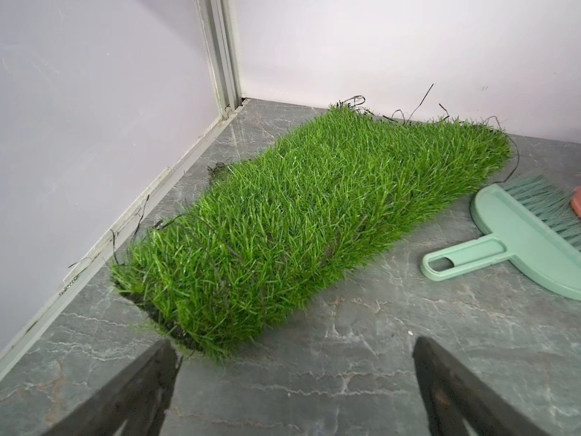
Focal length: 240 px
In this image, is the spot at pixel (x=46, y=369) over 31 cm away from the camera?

no

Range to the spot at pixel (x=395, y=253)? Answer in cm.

22

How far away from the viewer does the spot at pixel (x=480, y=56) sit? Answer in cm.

33

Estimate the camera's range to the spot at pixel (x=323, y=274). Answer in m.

0.17

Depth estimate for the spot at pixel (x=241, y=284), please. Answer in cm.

15

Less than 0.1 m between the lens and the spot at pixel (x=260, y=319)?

no

